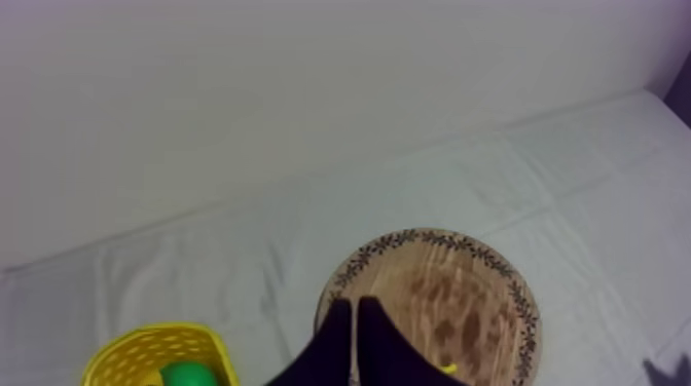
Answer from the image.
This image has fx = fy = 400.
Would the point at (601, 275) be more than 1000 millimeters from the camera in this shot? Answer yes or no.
No
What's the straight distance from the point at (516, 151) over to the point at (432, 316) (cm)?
40.0 centimeters
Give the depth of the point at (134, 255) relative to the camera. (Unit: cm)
61.1 centimeters
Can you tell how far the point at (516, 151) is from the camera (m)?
0.757 meters
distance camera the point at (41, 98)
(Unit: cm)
40.8 centimeters
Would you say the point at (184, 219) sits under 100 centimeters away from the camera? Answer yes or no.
Yes
